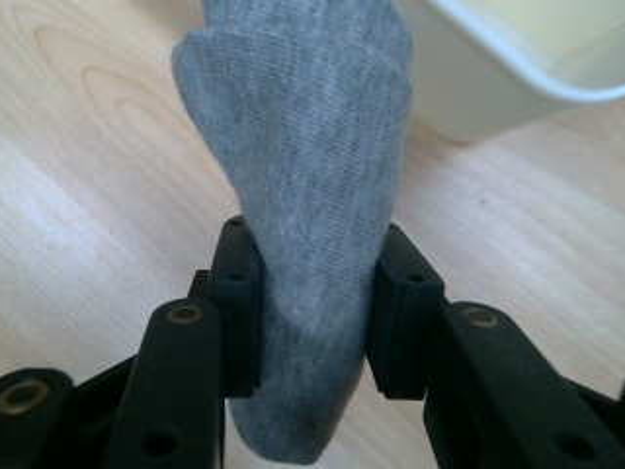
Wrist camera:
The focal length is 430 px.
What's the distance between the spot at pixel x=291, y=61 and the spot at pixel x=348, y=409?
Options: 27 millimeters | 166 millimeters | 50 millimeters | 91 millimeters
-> 166 millimeters
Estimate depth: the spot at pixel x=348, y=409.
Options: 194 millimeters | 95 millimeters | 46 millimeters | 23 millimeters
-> 194 millimeters
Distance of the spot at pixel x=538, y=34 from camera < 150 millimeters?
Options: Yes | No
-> No
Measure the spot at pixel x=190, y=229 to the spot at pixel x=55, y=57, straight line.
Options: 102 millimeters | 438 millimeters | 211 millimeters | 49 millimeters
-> 102 millimeters
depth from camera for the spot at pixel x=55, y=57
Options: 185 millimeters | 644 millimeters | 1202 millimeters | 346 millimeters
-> 185 millimeters
